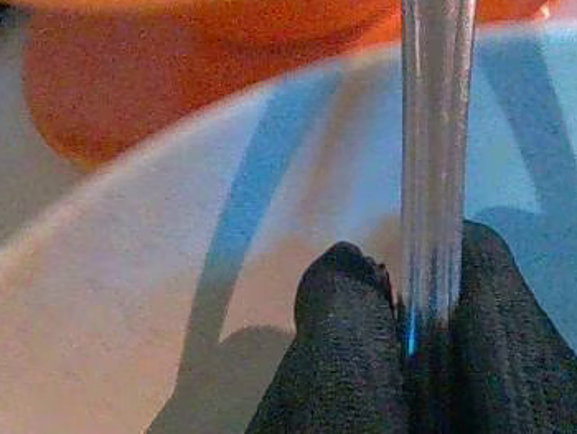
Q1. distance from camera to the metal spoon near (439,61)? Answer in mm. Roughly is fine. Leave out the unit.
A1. 74

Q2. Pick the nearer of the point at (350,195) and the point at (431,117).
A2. point at (431,117)

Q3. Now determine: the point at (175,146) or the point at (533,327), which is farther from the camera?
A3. point at (175,146)

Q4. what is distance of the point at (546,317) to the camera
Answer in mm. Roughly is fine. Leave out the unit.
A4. 71

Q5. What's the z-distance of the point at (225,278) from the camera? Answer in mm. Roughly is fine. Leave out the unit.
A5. 117

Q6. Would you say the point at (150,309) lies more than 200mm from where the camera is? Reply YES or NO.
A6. NO

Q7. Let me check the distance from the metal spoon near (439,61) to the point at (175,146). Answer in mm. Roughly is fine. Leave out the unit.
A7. 48

